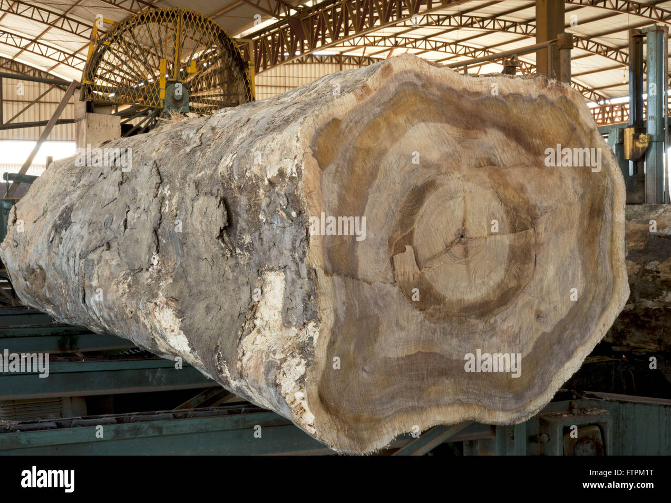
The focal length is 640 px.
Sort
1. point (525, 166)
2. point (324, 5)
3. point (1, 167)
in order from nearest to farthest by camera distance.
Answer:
point (525, 166) → point (324, 5) → point (1, 167)

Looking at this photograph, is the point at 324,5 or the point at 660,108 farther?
the point at 324,5

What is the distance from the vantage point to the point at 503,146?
6.44 feet

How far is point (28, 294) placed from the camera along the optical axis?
3567 mm

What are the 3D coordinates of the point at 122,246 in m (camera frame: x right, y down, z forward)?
(-0.84, -0.02, 2.55)

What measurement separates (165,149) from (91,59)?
116 inches

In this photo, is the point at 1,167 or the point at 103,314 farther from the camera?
the point at 1,167

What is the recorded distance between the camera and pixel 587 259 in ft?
7.19

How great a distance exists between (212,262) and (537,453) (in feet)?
4.64

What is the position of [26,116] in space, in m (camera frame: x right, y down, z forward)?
(-10.62, -4.66, 22.16)

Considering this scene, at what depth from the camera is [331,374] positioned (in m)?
1.68

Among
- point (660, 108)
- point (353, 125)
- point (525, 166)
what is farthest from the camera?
point (660, 108)

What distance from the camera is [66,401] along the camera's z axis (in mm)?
3563

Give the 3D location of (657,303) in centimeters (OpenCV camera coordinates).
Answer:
(159, 26, 318)

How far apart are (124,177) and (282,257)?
125 centimetres

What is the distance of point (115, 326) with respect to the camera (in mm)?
2624

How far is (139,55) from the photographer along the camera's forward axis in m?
5.10

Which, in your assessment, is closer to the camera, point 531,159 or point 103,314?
point 531,159

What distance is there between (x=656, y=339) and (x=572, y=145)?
1580 millimetres

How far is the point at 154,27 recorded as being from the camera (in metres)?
5.35

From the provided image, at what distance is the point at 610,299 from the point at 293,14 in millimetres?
12487

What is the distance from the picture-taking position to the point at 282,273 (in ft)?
5.75
